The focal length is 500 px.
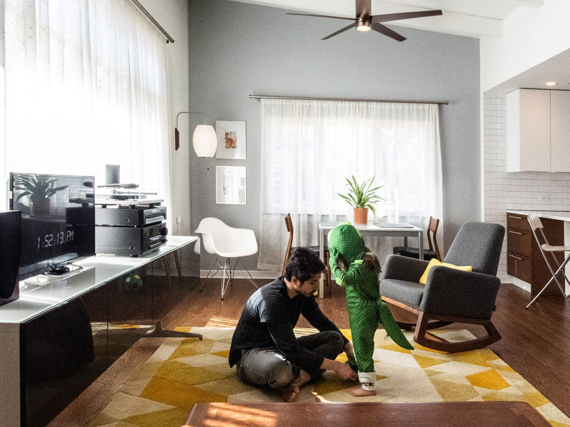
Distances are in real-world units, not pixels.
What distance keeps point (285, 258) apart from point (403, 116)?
7.45ft

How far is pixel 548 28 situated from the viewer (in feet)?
14.0

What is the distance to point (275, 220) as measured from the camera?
6.08 m

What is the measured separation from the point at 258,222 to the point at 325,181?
96 centimetres

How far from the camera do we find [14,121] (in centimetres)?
263

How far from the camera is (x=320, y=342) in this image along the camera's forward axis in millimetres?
2948

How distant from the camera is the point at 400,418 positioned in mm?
1588

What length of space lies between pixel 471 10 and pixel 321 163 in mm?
2376

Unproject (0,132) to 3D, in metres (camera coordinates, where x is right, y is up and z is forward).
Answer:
(-1.34, 0.39, 2.51)

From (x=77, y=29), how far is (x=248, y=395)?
250cm

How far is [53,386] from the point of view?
72.7 inches

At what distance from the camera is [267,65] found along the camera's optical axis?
611cm

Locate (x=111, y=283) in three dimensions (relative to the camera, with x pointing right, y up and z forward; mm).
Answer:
(-794, -324, 2391)

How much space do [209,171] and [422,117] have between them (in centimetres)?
271

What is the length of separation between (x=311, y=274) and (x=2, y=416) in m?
1.40

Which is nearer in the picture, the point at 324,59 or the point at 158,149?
the point at 158,149

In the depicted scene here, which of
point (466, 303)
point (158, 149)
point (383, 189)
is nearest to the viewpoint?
point (466, 303)

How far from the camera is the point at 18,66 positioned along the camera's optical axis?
8.84 ft

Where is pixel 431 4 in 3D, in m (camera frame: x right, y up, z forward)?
(1.62, 2.31, 5.31)

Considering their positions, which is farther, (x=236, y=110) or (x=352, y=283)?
(x=236, y=110)

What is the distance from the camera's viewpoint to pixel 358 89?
6.08m

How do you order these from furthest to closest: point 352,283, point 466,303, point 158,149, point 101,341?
1. point 158,149
2. point 466,303
3. point 352,283
4. point 101,341
